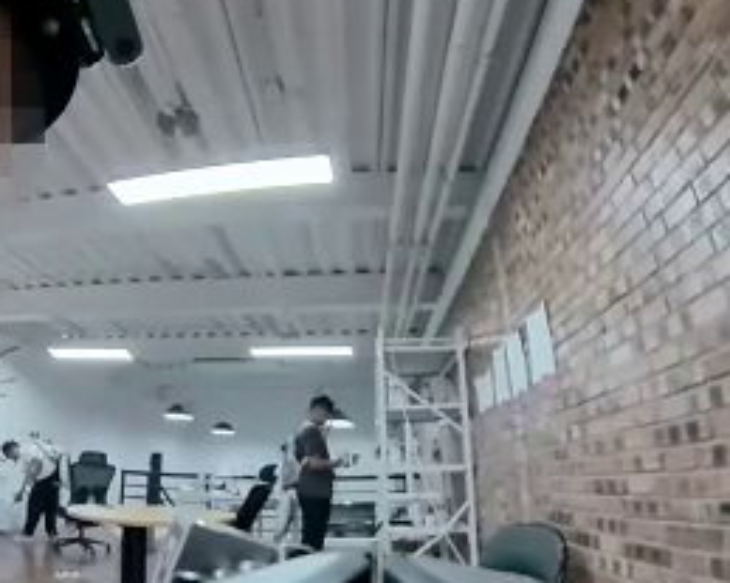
[request] I want to know how far the point at x=455, y=359 is from the point at x=500, y=299. Answer in feet.
[reply] 3.7
[request] Can you tell how far the point at x=675, y=167 is from the camera, in feet?
[reply] 2.9
[request] Report the depth value at the point at x=226, y=384. Answer in feet.
[reply] 15.2
[request] depth from camera for the point at x=167, y=381
Answer in feet.
[reply] 15.2
[request] Check whether the point at x=455, y=359 lies at a greater depth than the point at x=680, y=578.
[reply] Yes.
[request] Of the two, the point at x=170, y=204 and the point at x=500, y=299, which one is farther back?
[reply] point at x=170, y=204
